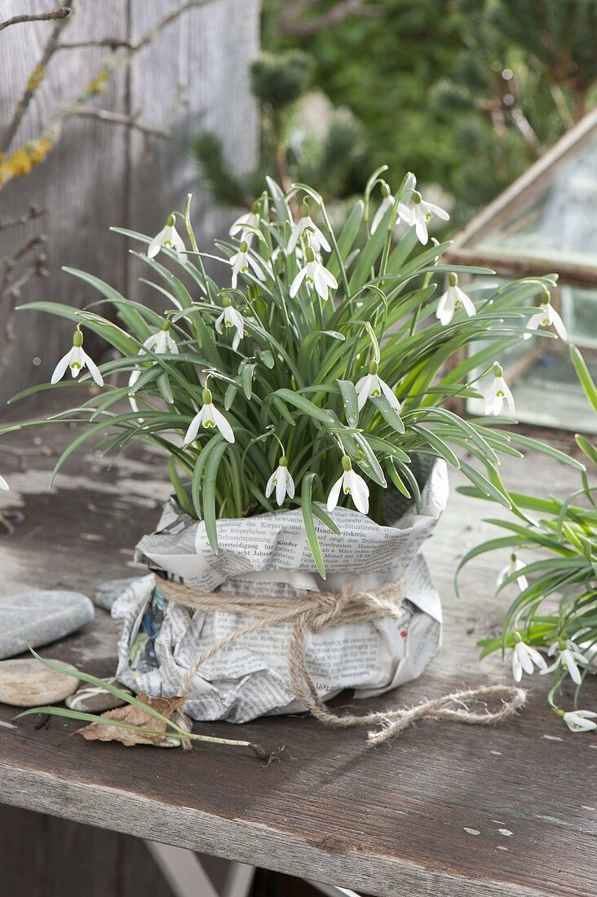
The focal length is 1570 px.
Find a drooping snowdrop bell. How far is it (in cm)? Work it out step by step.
Pixel: (77, 362)
Edge pixels: (69, 351), (99, 386)
Size in the image = √((99 - 69)² + (386 - 351)²) = 46 px
Physical size ≈ 2.4 cm
Depth = focal length · physical size / size in the image = 1570 · 2.4 / 46 = 81.9 cm
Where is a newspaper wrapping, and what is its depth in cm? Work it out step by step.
Pixel: (286, 576)
Edge pixels: (119, 642), (429, 576)
Size in the image = √((429 - 119)² + (642 - 576)²) = 317 px
Physical size ≈ 17.8 cm
Depth = focal length · physical size / size in the image = 1570 · 17.8 / 317 = 88.2 cm
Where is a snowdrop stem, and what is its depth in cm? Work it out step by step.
Pixel: (195, 245)
Edge pixels: (187, 194), (212, 301)
Size in the image = √((212 - 187)² + (301 - 194)²) = 110 px
Physical size ≈ 6.2 cm
Depth = focal length · physical size / size in the image = 1570 · 6.2 / 110 = 88.5 cm
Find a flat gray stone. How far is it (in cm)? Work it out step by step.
Pixel: (96, 698)
Edge pixels: (65, 704), (130, 691)
Size in the image = √((130 - 65)² + (704 - 691)²) = 66 px
Physical size ≈ 3.8 cm
Depth = focal length · physical size / size in the image = 1570 · 3.8 / 66 = 90.4 cm
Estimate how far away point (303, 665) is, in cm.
87.0
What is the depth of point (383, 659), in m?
0.908
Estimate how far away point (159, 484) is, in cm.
124.1
